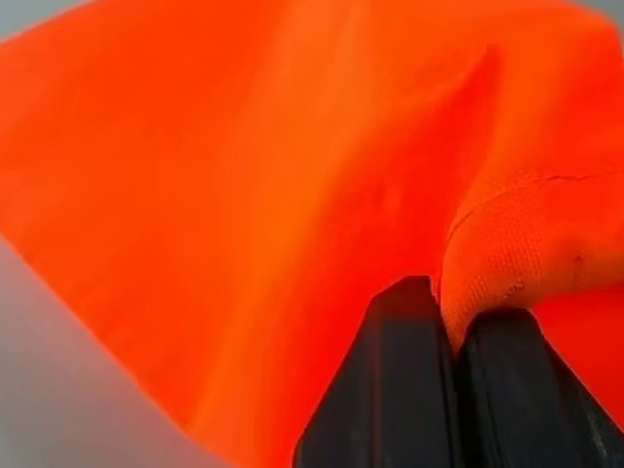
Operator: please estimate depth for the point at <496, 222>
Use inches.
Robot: The point at <496, 222> sits about 3.3 inches away.
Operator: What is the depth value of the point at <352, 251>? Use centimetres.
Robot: That's 11.3 centimetres.
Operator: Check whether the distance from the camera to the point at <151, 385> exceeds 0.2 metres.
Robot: No
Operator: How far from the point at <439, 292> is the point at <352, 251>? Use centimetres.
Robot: Somewhere around 3.3 centimetres.
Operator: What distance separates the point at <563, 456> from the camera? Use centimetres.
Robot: Roughly 6.2 centimetres.
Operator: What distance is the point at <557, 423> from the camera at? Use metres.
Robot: I'd say 0.065 metres.
